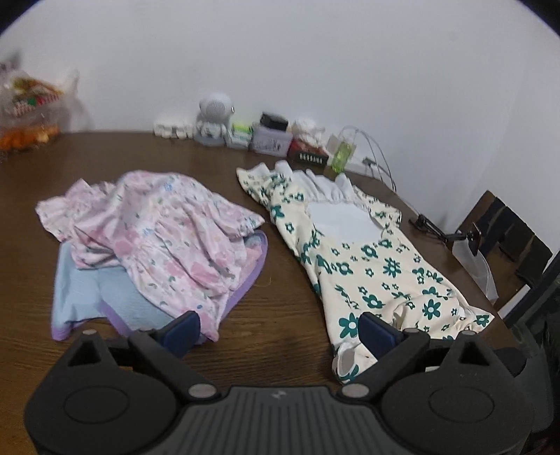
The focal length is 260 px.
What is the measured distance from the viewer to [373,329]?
0.121 meters

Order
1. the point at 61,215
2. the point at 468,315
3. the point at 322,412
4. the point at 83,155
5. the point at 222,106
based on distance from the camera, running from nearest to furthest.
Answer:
the point at 322,412 < the point at 61,215 < the point at 468,315 < the point at 83,155 < the point at 222,106

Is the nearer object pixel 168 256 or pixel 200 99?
pixel 168 256

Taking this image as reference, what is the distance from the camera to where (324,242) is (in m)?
0.403

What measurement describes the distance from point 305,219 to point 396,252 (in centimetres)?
18.6

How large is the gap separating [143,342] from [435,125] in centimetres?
107.3

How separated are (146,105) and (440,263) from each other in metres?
0.819

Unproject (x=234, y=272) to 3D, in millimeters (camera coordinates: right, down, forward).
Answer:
(-52, 15, 288)

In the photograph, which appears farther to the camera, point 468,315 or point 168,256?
point 468,315

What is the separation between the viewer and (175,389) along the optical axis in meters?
0.063

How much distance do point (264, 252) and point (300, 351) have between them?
140 millimetres

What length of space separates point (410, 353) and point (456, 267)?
606mm

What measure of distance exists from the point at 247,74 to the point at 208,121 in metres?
0.164

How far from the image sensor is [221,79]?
21.98 inches

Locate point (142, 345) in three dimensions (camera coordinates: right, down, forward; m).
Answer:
(-0.049, 0.030, 0.081)

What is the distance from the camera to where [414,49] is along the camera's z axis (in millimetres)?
560

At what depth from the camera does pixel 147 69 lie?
476 mm

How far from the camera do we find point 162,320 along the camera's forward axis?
0.228 m

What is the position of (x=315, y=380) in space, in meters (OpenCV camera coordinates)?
(0.033, 0.119, 0.242)

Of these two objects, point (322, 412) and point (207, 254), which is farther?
point (207, 254)

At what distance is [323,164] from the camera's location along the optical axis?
0.708 metres

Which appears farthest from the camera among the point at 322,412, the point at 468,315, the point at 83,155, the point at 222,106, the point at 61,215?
the point at 222,106

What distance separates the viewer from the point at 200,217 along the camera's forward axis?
0.264m
